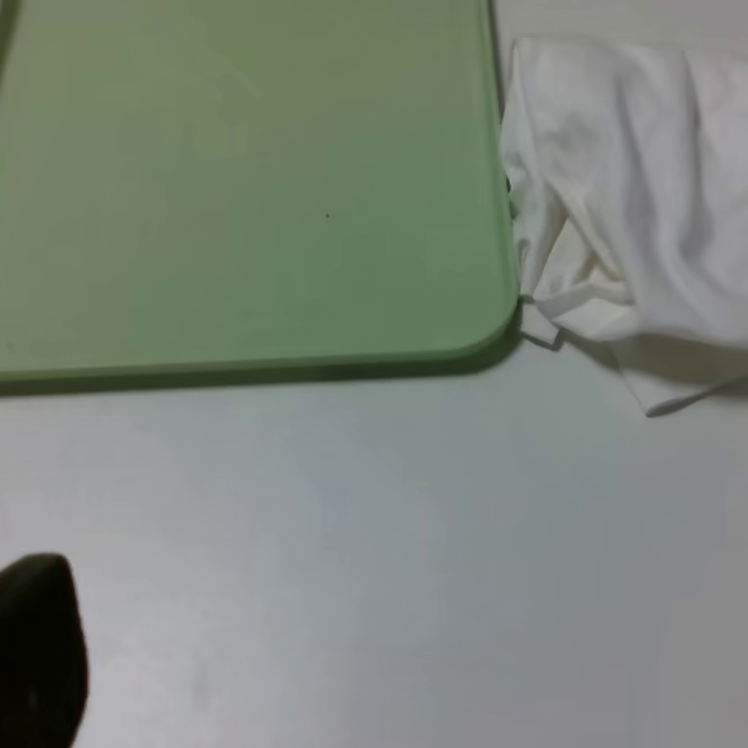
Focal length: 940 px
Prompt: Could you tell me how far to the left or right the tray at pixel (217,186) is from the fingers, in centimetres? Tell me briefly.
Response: Best guess: 9.6 centimeters to the left.

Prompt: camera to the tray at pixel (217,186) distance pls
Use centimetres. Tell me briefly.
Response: 41.2 centimeters.

